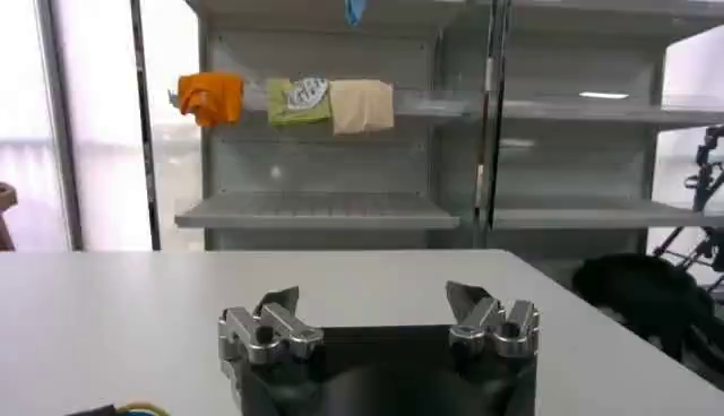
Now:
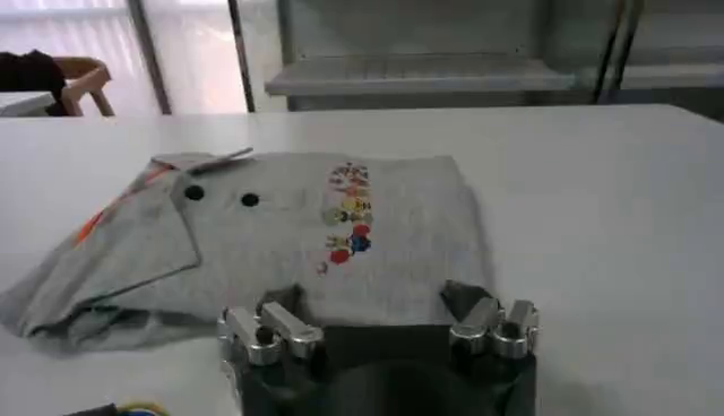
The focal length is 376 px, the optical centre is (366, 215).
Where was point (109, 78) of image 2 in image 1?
[15, 202]
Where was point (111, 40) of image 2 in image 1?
[33, 167]
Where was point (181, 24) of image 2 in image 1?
[105, 157]
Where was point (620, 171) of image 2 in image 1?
[433, 315]
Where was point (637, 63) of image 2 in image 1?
[511, 207]
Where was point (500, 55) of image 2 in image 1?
[402, 196]
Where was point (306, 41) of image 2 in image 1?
[227, 177]
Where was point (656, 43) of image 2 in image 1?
[527, 191]
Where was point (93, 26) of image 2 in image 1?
[13, 153]
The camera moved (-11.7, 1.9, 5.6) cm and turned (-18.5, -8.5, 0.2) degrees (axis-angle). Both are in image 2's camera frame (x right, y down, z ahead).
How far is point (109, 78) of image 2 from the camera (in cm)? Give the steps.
Same point in image 1: (15, 202)
Lens distortion: small
Without the rotation = (15, 202) rotated by (18.5, 8.5, -0.2) degrees = (90, 85)
Parallax in x = 90 - 109 = -19 px
Pixels from centre = 90 - 366 = -276 px
Depth = (focal length * move right - pixels from centre * move ahead) / parallax = (376 * (-11.7) - (-276) * 5.6) / (-19) = (-4399.2 - (-1545.6)) / (-19) = -2853.6 / (-19) = 150.2 cm
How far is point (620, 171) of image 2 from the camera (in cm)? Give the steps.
Same point in image 1: (433, 315)
Lens distortion: small
Without the rotation = (433, 315) rotated by (18.5, 8.5, -0.2) degrees = (490, 192)
Parallax in x = 490 - 620 = -130 px
Pixels from centre = 490 - 366 = 124 px
Depth = (focal length * move right - pixels from centre * move ahead) / parallax = (376 * (-11.7) - 124 * 5.6) / (-130) = (-4399.2 - 694.4) / (-130) = -5093.6 / (-130) = 39.2 cm
